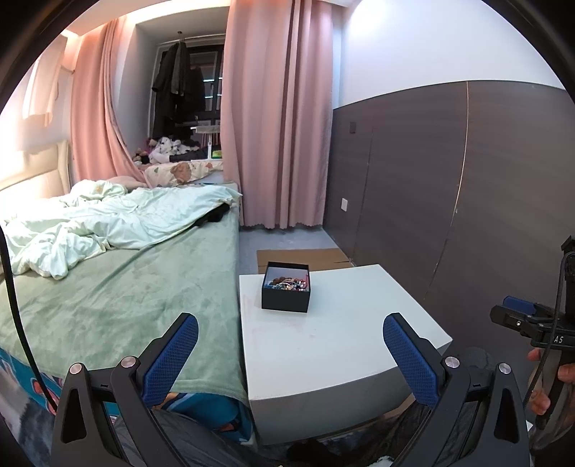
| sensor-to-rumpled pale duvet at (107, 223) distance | 0.661m |
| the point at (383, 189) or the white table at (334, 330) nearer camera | the white table at (334, 330) |
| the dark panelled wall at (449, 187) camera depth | 0.694m |
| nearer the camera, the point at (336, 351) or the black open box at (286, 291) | the point at (336, 351) |
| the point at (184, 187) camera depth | 1.643m |
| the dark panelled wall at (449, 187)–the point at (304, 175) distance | 1.329m |
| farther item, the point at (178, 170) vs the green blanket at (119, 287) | the point at (178, 170) |
